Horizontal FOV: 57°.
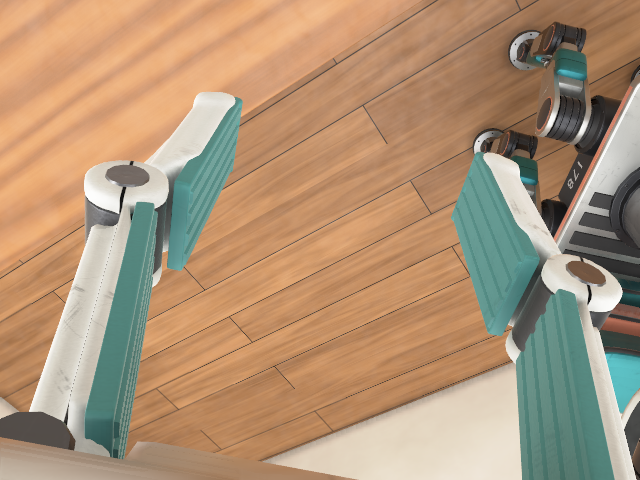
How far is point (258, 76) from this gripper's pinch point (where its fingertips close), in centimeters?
67.3

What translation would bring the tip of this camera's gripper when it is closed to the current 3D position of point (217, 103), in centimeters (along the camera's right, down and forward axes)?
(-3.8, -2.2, -0.5)

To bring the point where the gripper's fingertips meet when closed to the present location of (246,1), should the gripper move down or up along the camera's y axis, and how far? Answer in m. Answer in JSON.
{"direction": "up", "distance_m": 0.287}

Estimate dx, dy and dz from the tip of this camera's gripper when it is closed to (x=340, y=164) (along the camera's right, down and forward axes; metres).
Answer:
(0.049, -0.197, 1.505)

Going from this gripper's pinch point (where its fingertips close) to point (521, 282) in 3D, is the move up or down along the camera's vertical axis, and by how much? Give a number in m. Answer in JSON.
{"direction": "down", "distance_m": 0.026}

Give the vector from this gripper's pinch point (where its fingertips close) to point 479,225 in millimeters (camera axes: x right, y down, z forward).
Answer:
(36, 12, -5)

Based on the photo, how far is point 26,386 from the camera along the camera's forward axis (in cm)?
222.7

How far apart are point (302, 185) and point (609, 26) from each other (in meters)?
0.880

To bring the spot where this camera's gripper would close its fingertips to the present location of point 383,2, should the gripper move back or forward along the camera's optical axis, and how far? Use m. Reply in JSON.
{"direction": "forward", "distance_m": 0.576}

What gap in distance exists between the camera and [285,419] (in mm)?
2246

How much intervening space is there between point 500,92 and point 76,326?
5.201ft

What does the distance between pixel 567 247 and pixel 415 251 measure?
70.5cm

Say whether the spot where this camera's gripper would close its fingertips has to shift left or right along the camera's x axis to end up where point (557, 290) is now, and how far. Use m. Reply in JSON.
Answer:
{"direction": "right", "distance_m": 0.041}

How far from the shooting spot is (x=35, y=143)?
2.877 feet

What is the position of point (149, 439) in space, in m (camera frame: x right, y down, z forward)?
(-0.674, 0.788, 2.349)

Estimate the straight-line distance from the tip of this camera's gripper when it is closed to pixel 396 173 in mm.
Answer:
1534

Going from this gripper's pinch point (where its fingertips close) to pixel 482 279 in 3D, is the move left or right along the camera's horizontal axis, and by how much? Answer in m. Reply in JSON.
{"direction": "right", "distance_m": 0.034}

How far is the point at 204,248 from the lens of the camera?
185.3 centimetres

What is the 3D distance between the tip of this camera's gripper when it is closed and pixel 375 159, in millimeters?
1513

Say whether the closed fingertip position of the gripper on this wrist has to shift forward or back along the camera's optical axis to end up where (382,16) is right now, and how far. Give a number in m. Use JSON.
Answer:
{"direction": "forward", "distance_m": 0.585}
